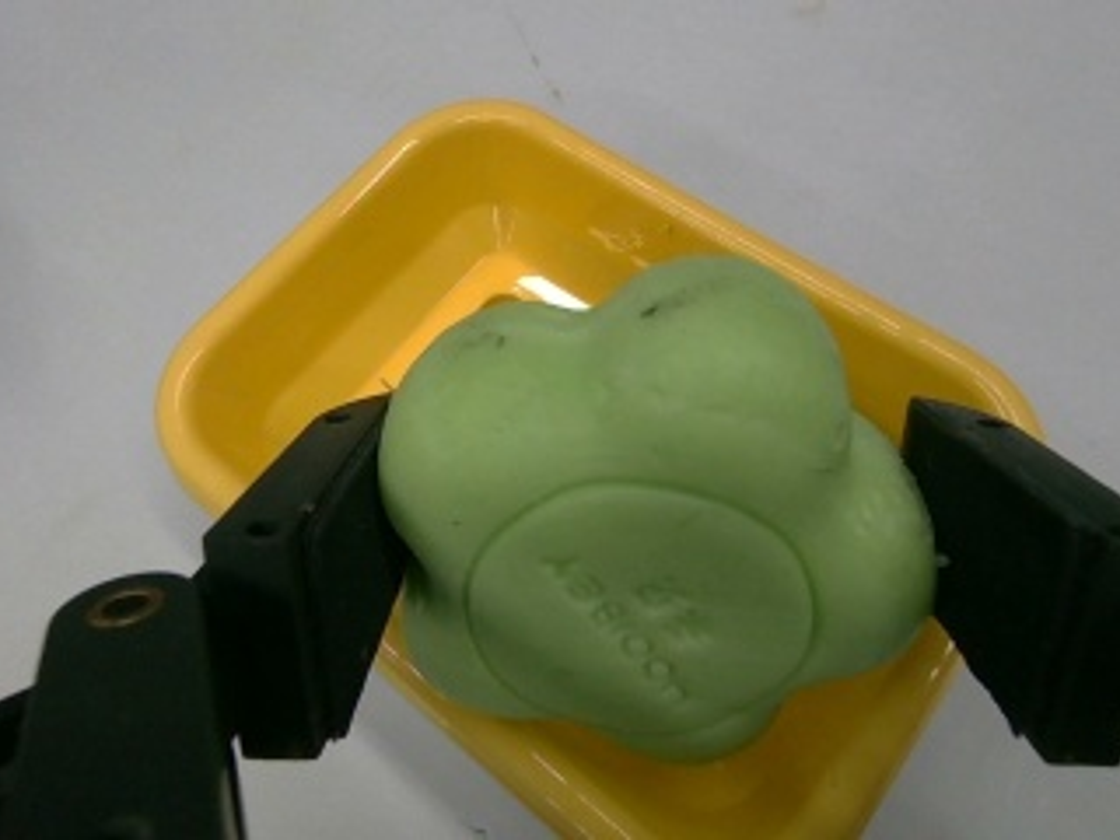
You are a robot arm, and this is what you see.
Operator: Let's figure out how wide the lumpy green soap bar is. Report lengths in cm. Format: JSON
Robot: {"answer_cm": 5.7}
Operator: Which has the lower depth value, the lumpy green soap bar or the yellow soap dish? Format: JSON
Robot: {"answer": "lumpy green soap bar"}
Operator: Measure how far the yellow soap dish at [491, 208] and the lumpy green soap bar at [656, 516] are from each other. Report lengths in cm. Format: JSON
Robot: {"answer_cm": 10.6}
